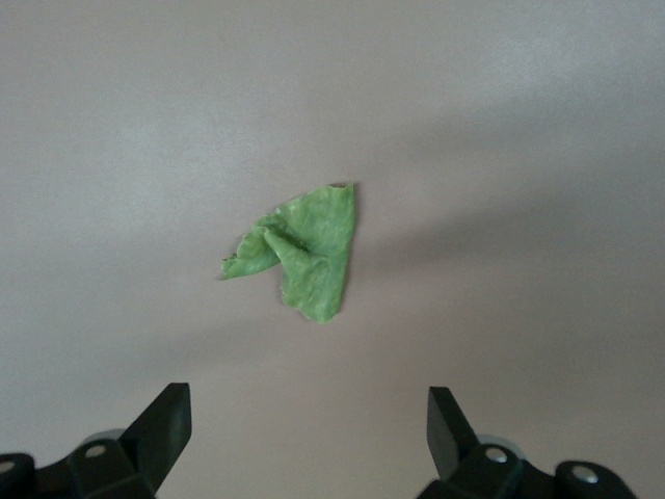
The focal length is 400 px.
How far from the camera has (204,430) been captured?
0.390 metres

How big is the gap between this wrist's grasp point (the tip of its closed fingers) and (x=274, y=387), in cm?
22.6

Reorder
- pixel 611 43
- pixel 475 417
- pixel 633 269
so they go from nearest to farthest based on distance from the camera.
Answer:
pixel 611 43, pixel 633 269, pixel 475 417

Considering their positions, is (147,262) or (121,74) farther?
(147,262)

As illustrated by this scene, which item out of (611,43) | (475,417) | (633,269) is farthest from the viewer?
(475,417)

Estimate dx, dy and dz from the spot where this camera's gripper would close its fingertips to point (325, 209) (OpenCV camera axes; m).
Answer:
(0.003, -0.097, 0.150)

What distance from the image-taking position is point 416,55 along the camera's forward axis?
301 millimetres

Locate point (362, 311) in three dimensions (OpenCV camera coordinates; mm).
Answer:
(23, 50, 355)

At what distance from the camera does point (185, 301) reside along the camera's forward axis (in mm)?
356

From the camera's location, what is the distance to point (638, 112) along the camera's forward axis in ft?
1.012

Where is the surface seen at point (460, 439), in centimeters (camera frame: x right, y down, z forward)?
(3.6, 5.3, 11.5)

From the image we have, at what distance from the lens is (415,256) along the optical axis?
1.120 feet

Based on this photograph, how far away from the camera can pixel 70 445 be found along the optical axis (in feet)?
1.301

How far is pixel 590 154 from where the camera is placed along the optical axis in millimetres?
317

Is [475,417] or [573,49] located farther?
[475,417]

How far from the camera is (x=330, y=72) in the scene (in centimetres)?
30.5

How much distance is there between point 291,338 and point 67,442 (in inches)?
10.01

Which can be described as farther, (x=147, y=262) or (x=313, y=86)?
(x=147, y=262)

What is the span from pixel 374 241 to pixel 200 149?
160mm

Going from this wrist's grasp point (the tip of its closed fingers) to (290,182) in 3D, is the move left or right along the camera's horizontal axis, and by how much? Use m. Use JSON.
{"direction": "left", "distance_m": 0.026}

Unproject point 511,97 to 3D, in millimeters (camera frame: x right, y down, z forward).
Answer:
(135, -121, 307)

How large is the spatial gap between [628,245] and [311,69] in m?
0.298

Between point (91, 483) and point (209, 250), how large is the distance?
0.260 m

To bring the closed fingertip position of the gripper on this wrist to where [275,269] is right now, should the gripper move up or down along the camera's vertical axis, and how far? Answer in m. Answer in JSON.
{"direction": "up", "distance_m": 0.049}

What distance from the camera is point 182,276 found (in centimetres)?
35.0

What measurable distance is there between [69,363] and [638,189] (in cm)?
52.1

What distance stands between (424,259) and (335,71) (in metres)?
0.166
